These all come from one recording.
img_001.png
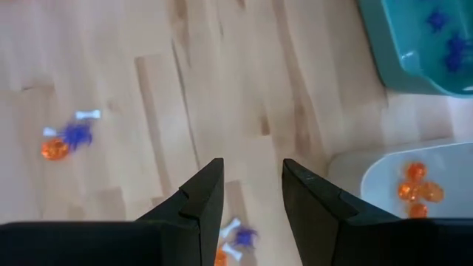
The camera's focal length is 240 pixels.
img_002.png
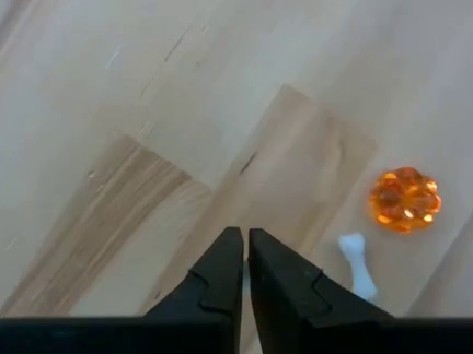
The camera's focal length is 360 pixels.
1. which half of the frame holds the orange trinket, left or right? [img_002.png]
right
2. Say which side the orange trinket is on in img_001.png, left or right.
left
